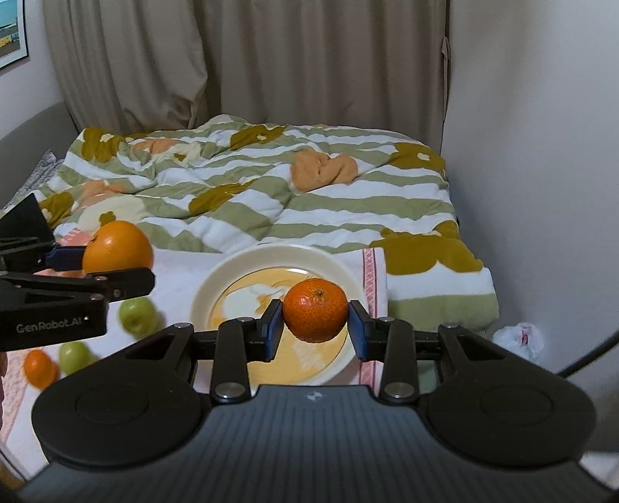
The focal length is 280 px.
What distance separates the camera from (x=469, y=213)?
0.950m

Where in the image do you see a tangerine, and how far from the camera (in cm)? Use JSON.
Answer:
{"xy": [315, 309], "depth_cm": 12.8}

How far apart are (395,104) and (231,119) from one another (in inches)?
31.53

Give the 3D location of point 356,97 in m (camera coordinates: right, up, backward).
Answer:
(0.208, 0.671, -1.260)

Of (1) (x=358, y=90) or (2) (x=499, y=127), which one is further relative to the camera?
(1) (x=358, y=90)

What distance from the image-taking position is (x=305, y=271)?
370 millimetres

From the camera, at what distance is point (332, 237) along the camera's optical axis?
2.090 ft

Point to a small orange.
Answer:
[39, 367]

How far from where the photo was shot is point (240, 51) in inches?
43.83

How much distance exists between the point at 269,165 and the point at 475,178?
71.9cm

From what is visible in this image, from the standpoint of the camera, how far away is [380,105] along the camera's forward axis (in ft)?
4.211

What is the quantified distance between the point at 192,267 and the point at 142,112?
1.308 metres

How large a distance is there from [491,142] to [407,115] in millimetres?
625

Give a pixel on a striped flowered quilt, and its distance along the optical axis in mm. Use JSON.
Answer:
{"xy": [270, 185], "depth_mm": 803}

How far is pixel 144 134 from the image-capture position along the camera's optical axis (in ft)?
4.109

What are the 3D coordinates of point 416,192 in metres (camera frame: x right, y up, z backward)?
(0.299, 0.133, -0.801)

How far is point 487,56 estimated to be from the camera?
2.193 feet

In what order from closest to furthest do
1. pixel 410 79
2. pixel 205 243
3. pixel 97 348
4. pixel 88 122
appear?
1. pixel 97 348
2. pixel 205 243
3. pixel 410 79
4. pixel 88 122

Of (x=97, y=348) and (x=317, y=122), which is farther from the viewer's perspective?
(x=317, y=122)

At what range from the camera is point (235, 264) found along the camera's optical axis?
1.179 ft
